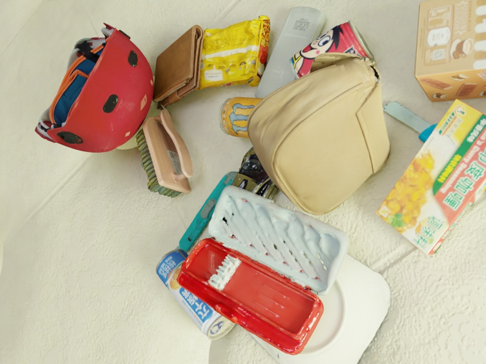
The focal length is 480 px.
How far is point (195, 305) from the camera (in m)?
0.646
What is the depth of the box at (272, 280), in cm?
59.5
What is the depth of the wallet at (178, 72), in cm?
79.1
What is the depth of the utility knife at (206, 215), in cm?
72.2
